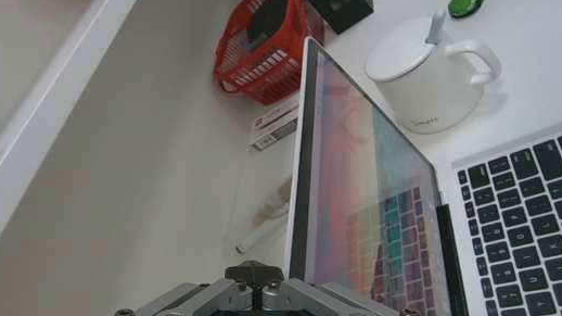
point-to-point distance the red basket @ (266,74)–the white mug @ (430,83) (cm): 33.0
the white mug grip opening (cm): 11.8
